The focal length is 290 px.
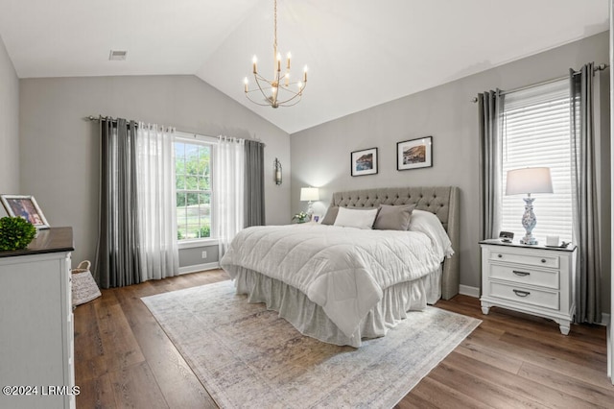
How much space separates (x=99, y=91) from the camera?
12.6 ft

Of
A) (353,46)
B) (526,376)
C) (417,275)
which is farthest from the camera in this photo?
(353,46)

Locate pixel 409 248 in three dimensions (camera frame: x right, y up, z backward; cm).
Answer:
(95, -41, -268)

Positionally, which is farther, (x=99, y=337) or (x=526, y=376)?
(x=99, y=337)

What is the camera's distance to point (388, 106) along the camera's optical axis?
416 centimetres

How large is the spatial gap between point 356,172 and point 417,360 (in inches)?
121

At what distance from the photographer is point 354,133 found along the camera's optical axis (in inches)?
183

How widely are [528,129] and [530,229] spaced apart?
1082 mm

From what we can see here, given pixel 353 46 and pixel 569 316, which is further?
pixel 353 46

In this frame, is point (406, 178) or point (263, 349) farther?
point (406, 178)

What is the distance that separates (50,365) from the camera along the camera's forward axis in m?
1.17

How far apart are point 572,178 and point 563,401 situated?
1927mm

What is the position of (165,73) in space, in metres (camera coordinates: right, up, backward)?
(-2.11, 1.95, -4.29)

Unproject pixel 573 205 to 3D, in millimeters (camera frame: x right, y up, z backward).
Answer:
(2388, -13, -2586)

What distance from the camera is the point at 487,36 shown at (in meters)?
2.83

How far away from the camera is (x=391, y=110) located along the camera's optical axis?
13.5 feet

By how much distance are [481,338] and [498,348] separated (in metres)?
0.17

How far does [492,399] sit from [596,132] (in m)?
2.46

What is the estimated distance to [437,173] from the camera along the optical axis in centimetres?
363

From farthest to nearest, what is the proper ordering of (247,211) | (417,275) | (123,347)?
(247,211), (417,275), (123,347)

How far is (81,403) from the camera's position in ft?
5.18

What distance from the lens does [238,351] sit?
211 cm

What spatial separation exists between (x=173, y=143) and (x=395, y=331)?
12.8ft
